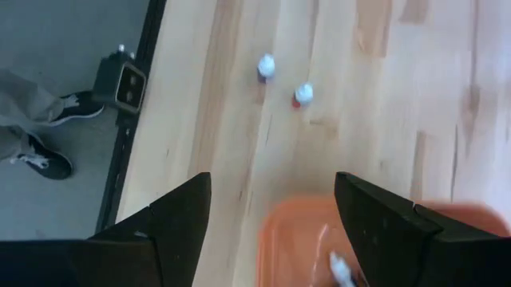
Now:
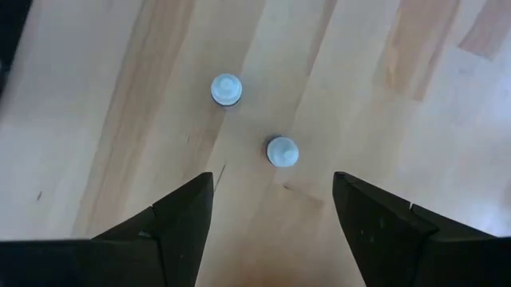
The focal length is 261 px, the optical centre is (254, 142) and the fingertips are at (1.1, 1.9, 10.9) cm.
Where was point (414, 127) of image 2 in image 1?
[385, 73]
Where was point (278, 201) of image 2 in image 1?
[307, 133]
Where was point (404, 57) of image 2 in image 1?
[367, 34]
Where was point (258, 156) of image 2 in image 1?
[290, 106]
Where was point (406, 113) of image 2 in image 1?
[377, 66]
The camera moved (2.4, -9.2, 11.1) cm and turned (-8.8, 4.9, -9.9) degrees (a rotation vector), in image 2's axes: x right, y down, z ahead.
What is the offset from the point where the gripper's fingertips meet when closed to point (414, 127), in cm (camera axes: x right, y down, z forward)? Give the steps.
Match in image 1: (385, 73)
Lens distortion: small
With the camera's turn undone = (385, 73) rotated by (8.8, -4.9, 9.9) degrees = (377, 54)
Disparity in y = 54 - 127 = -73 px
Pixels from centre = 54 - 142 = -88 px
Depth = (focal length · move down - pixels from centre · move ahead) / disparity = (261 · (-9.2) - (-88) · 11.1) / (-73) = (-2401.2 - (-976.8)) / (-73) = -1424.4 / (-73) = 19.5 cm
Right of the camera ≈ 12.1 cm
Down from the camera ≈ -1.2 cm
From the fingertips = (right, down, depth) - fingertips = (12.1, -1.2, 19.5) - (1.1, 1.9, 10.9) = (11.0, -3.1, 8.6) cm
Between the fingers? no
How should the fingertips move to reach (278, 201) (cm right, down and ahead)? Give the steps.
Match in image 1: (307, 133)
Lens distortion: small
With the camera's turn undone = (307, 133) rotated by (8.8, -4.9, 9.9) degrees = (289, 100)
Disparity in y = 100 - 201 = -101 px
Pixels from centre = 100 - 142 = -42 px
Depth = (focal length · move down - pixels from centre · move ahead) / disparity = (261 · (-9.2) - (-42) · 11.1) / (-101) = (-2401.2 - (-466.2)) / (-101) = -1935 / (-101) = 19.2 cm
Right of the camera = (x - centre x) · depth / focal length = (278 - 254) · 19.2 / 261 = 1.8 cm
Down from the camera = (y - centre y) · depth / focal length = (201 - 142) · 19.2 / 261 = 4.3 cm
From the fingertips = (right, down, depth) - fingertips = (1.8, 4.3, 19.2) - (1.1, 1.9, 10.9) = (0.7, 2.4, 8.3) cm
Between the fingers? no
